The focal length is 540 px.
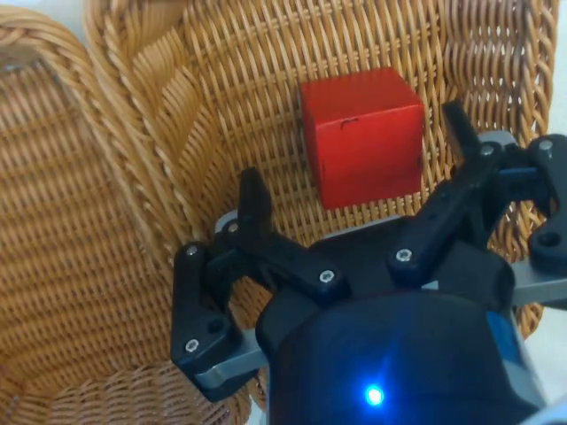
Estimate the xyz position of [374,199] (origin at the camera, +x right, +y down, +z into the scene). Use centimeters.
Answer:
(4.4, -1.1, 26.4)

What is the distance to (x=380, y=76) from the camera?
27.1 cm

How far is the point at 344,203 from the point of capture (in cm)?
26.4

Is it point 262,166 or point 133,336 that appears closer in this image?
point 262,166

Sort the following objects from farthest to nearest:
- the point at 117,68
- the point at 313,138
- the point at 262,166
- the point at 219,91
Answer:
the point at 262,166 > the point at 219,91 > the point at 313,138 > the point at 117,68

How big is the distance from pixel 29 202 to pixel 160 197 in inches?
4.12

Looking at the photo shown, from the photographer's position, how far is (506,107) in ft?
0.884

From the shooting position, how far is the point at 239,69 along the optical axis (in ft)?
0.904

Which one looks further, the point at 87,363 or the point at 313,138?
the point at 87,363

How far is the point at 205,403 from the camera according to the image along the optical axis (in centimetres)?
37.4

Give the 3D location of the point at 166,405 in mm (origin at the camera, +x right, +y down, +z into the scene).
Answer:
(-84, 130, 384)

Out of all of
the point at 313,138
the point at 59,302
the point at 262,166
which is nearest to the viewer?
the point at 313,138

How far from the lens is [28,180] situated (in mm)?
304

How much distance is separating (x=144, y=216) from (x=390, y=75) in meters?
0.140

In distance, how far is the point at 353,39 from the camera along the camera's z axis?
0.274 metres

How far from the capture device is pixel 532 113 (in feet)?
0.858

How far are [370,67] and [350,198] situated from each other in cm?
7.4

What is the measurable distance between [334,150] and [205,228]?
0.077 meters

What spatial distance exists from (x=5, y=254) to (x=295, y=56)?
0.212 m

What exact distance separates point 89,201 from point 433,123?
203 mm

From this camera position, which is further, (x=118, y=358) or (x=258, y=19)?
(x=118, y=358)

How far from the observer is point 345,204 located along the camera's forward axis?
26.4 cm

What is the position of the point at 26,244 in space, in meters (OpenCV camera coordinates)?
(-0.157, 0.014, 0.329)
